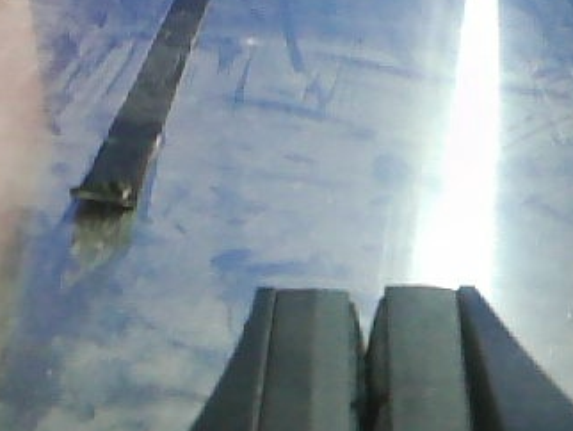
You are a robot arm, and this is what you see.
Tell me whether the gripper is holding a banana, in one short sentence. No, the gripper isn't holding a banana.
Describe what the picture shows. Dark gripper fingers point toward a scuffed, shiny blue surface with a long dark strip-like object at the upper left and a bright streak of glare on the right.
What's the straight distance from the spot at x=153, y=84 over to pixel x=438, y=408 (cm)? 26.6 cm
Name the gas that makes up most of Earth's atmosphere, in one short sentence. Nitrogen makes up most of Earth's atmosphere.
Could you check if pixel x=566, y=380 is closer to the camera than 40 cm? yes
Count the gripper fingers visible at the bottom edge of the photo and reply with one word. Two
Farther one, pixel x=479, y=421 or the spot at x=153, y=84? the spot at x=153, y=84
